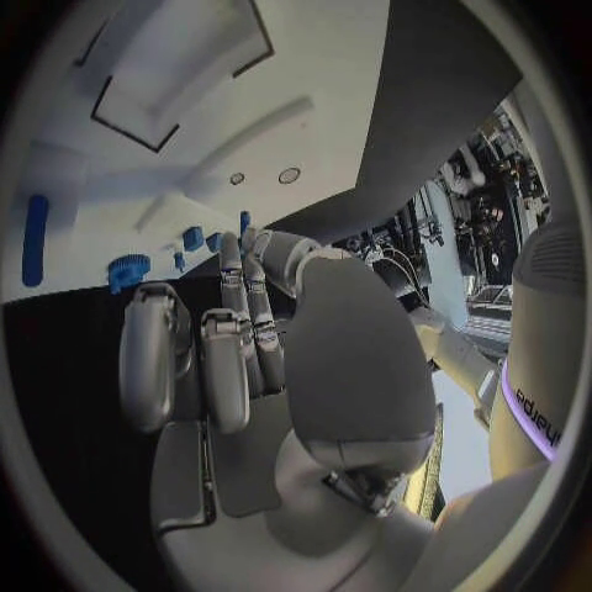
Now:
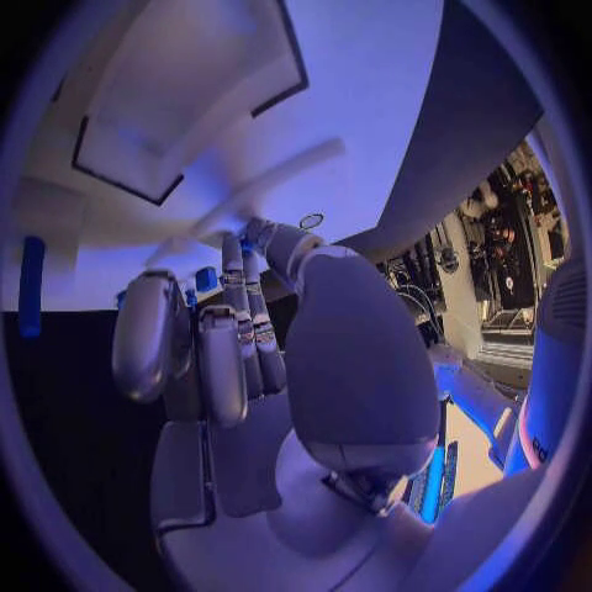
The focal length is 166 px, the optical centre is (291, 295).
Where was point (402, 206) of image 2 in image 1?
[379, 167]
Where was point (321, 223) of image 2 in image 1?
[298, 178]
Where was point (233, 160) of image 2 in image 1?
[220, 115]
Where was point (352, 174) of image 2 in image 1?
[324, 130]
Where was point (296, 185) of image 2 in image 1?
[274, 138]
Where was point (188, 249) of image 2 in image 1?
[176, 205]
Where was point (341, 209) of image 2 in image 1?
[317, 165]
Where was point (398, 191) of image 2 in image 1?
[373, 151]
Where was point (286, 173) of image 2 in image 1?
[265, 126]
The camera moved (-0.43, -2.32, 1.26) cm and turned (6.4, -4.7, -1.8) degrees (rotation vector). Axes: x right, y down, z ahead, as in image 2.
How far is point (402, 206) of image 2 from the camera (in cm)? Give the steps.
Match in image 1: (379, 167)
Lens distortion: too large to triangulate
Estimated depth ≈ 17.4 cm
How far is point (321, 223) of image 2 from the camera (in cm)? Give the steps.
Match in image 1: (298, 178)
Lens distortion: too large to triangulate
Estimated depth ≈ 15.4 cm
